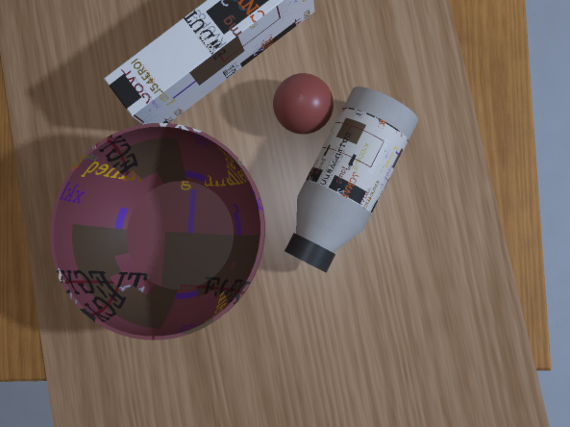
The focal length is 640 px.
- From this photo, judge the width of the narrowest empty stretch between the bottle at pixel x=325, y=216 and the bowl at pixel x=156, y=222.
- 1.5 cm
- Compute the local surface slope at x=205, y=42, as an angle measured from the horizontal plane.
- 0°
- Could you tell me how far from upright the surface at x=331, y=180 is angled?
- 72°
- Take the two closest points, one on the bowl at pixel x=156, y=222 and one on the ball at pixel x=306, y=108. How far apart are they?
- 4.1 cm
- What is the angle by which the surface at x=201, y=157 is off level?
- 60°
